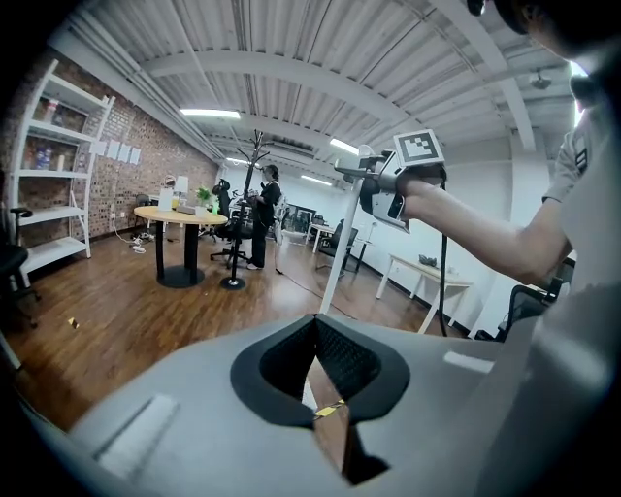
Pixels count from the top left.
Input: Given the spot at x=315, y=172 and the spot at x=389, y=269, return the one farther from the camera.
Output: The spot at x=315, y=172.
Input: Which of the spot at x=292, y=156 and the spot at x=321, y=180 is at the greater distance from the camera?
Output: The spot at x=321, y=180.
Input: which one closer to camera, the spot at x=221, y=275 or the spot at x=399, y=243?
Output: The spot at x=221, y=275.
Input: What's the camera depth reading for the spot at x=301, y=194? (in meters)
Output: About 5.29 m.
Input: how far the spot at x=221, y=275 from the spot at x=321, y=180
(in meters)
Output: About 4.76 m.
